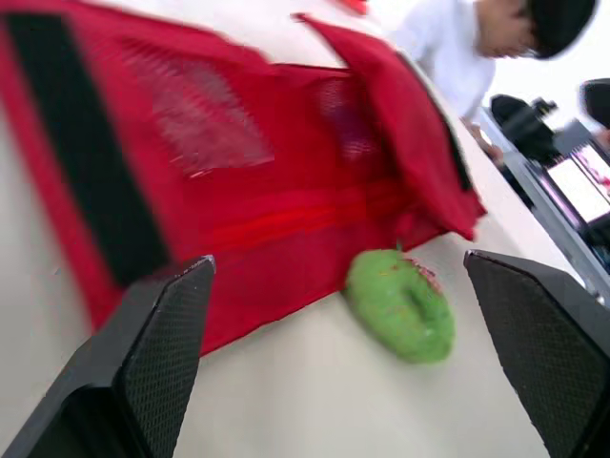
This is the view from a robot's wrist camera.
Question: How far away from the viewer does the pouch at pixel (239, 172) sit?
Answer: 18.6 cm.

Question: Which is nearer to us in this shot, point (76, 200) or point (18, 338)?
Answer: Point (18, 338).

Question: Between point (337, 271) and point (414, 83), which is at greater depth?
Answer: Point (414, 83).

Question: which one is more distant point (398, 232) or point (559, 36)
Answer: Point (559, 36).

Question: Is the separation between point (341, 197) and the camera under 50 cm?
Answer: Yes.

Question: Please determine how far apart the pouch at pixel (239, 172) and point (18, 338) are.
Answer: 11.4 cm.

